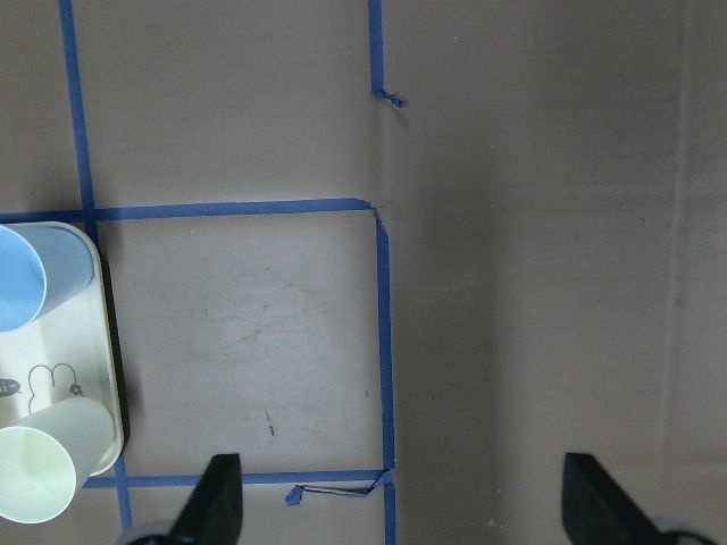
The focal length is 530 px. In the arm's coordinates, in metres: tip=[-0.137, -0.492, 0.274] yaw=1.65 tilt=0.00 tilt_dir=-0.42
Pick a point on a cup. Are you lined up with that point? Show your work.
Cup: at (53, 477)
Spot straight below the gripper: (384, 304)
Gap right in the image: about -0.272 m
Gap up in the image: about -0.133 m
Image right, in the arm's axes = (cos(yaw), sin(yaw)) = (cos(1.65), sin(1.65)) = (-0.079, 0.997)
Image up, in the arm's axes = (-sin(yaw), cos(yaw)) = (-0.997, -0.079)
Move = gap right * image right + gap up * image up = -0.272 * (-0.079, 0.997) + (-0.133) * (-0.997, -0.079) = (0.154, -0.261) m
Target = tip + move = (-0.137, -0.492) + (0.154, -0.261) = (0.017, -0.753) m
Distance to move = sqrt(0.154^2 + (-0.261)^2) = 0.303 m
Lined up (within 0.02 m)? 0.303 >= 0.02, so no
